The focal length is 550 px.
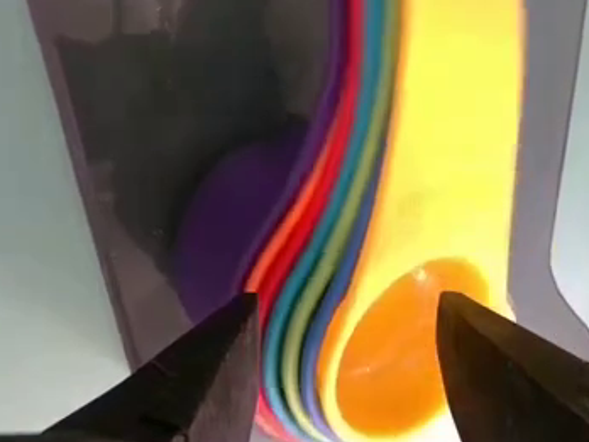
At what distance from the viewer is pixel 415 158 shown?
0.370 ft

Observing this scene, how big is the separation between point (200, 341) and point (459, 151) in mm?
71

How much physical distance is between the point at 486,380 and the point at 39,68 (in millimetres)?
126

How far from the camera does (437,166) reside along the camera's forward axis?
0.12m

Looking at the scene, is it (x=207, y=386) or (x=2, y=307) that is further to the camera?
(x=2, y=307)

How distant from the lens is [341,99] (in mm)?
111

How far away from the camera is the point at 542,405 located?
6.8 centimetres

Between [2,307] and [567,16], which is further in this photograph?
[567,16]

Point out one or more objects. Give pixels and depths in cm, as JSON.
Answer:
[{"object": "measuring cups", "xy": [423, 182], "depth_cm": 11.6}]

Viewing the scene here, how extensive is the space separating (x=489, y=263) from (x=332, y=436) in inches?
2.22

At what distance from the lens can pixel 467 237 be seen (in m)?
0.13

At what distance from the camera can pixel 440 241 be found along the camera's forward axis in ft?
0.41

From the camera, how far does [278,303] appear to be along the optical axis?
0.387ft

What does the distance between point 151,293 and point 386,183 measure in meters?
0.10

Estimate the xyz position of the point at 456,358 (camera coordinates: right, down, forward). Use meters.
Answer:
(0.028, 0.024, 0.094)

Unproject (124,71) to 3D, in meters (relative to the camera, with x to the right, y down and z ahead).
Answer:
(-0.045, -0.040, 0.150)

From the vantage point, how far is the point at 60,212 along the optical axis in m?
0.16

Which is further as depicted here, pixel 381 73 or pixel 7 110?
pixel 7 110
